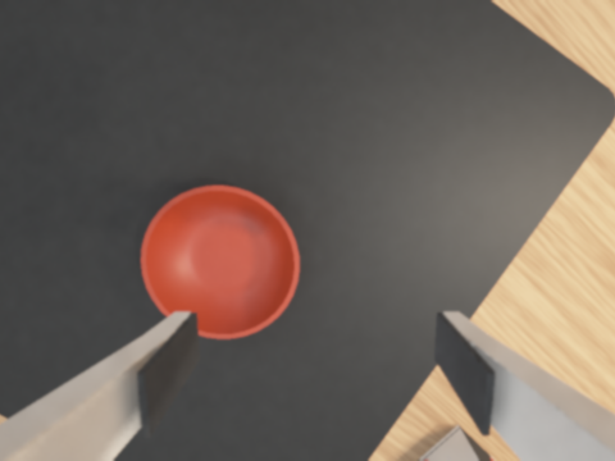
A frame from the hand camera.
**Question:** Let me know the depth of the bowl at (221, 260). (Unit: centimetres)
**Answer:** Approx. 24.7 centimetres

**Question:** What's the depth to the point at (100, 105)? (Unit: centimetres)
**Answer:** Approx. 23.7 centimetres

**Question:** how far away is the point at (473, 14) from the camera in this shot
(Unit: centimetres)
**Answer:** Approx. 22.3 centimetres

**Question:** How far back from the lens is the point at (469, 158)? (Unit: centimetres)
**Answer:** Approx. 23.7 centimetres

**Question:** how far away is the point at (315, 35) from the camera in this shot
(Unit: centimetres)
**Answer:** Approx. 22.7 centimetres

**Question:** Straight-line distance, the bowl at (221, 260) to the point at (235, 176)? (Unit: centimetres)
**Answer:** Approx. 5.9 centimetres

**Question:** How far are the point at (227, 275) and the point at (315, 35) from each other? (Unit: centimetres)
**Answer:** Approx. 17.1 centimetres

